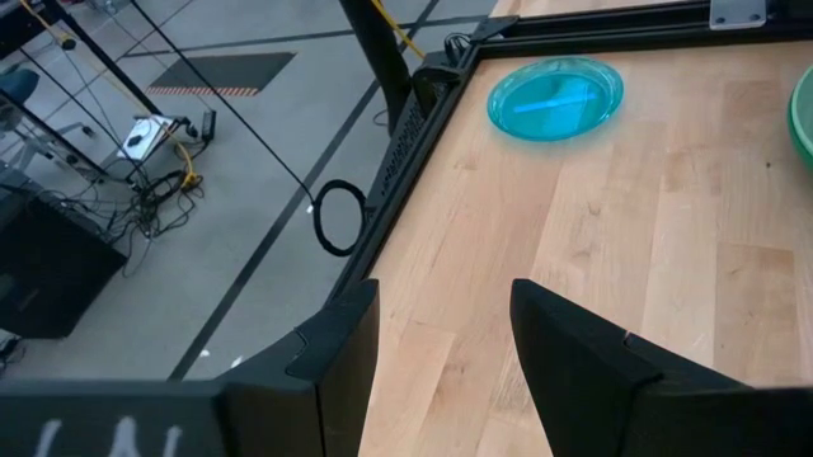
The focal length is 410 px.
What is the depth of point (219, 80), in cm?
310.9
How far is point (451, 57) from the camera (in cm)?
65.0
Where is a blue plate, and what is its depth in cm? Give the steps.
Position in the image: (557, 97)
Edges: (490, 118), (620, 79)
Apparent span = sqrt((620 - 490)^2 + (118 - 79)^2) = 136 px
True span ≈ 15.4 cm
Distance from the camera = focal length * true span / apparent span = 410 * 15.4 / 136 = 46.4 cm
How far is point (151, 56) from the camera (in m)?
3.938
